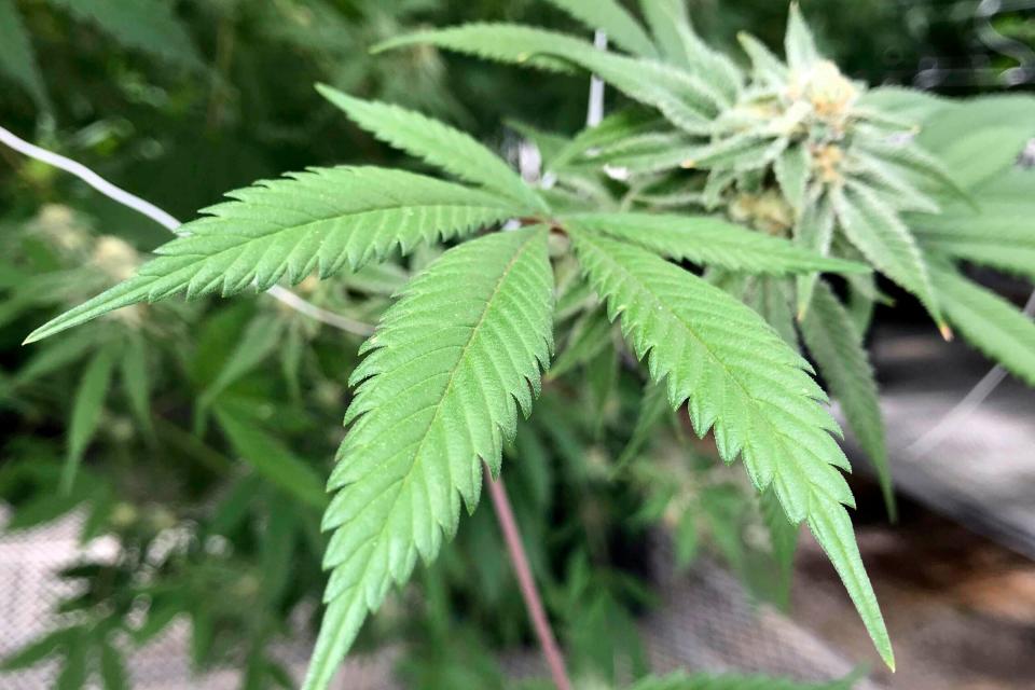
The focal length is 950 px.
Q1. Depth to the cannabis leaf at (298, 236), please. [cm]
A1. about 17.7 cm

